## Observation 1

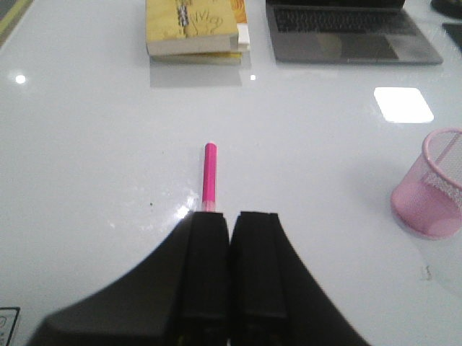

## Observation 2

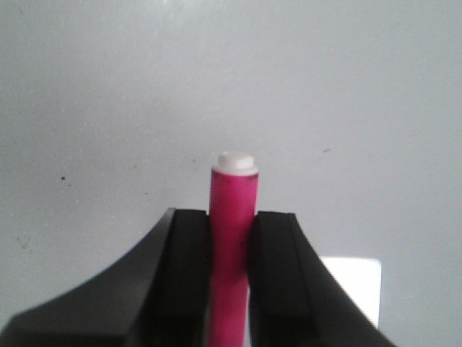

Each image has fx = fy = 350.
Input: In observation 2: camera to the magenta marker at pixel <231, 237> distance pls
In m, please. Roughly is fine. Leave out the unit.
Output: 0.11
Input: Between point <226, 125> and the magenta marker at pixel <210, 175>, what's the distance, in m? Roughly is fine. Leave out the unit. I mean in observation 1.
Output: 0.10
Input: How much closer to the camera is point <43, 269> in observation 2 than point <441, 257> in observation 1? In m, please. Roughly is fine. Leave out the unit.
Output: 0.21
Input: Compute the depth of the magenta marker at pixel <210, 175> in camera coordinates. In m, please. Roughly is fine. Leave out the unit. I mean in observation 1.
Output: 0.44
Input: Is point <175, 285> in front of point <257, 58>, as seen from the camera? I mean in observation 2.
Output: yes
